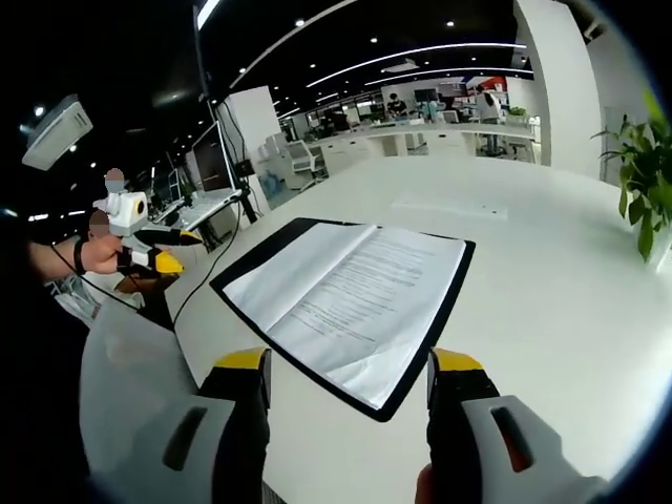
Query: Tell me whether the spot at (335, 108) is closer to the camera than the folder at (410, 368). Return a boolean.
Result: false
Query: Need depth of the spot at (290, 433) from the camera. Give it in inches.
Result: The depth is 6.7in.
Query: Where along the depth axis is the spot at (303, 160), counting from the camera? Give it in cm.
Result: That's 312.1cm.
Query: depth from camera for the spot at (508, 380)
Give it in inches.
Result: The spot at (508, 380) sits about 6.0in away.
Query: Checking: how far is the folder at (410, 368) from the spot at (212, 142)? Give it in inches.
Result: Around 30.6in, point to point.
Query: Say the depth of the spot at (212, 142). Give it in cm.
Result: Maybe 55.3cm.
